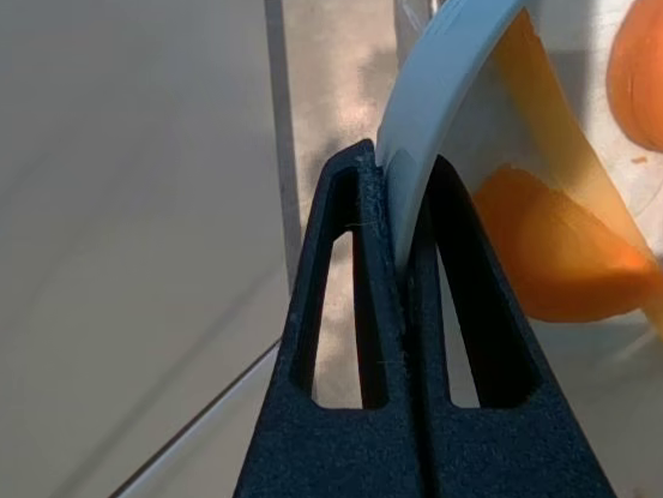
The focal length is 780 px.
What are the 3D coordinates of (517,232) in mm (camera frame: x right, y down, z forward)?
(34, -3, 143)

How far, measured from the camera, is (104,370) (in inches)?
12.47

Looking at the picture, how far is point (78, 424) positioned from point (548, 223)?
222 mm

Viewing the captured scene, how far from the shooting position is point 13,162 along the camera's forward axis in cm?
26.8

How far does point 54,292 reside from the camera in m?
0.288

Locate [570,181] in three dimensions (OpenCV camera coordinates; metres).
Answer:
(0.044, -0.013, 0.145)

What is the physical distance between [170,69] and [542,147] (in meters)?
0.281

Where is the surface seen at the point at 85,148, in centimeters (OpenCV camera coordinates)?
(-10.0, -4.1, 30.9)

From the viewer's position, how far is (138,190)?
1.154 feet

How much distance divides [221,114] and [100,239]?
0.160 metres

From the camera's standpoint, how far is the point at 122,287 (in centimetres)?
33.4

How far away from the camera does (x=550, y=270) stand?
0.140 meters

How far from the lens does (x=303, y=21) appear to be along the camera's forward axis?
1.997 feet

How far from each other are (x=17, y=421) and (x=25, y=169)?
3.48 inches

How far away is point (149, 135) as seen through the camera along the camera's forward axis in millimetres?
362

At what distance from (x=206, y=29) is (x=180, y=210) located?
114 millimetres

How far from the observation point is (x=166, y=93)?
384 millimetres

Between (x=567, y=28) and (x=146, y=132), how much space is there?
255 mm
